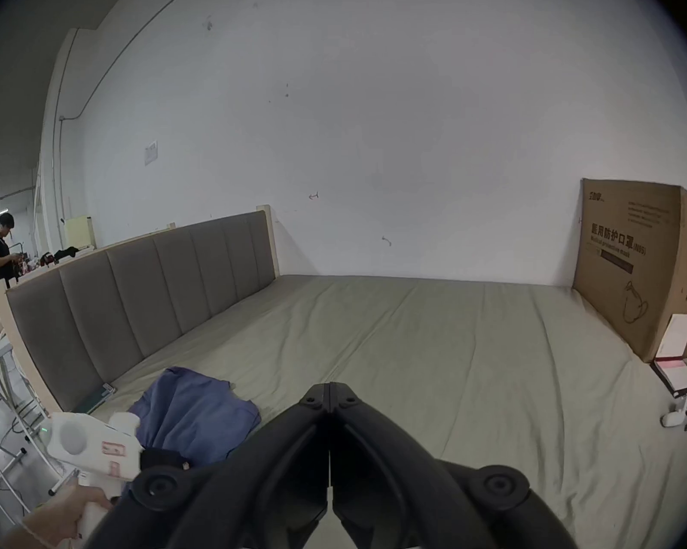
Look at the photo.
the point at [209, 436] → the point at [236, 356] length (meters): 0.28
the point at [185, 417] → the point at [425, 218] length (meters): 1.04
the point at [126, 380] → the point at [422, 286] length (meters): 1.06
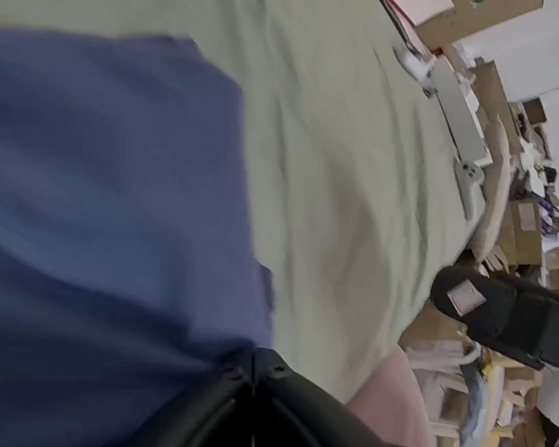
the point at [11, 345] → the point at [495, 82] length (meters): 1.84
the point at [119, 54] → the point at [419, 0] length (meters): 0.83
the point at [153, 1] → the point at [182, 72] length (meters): 0.05
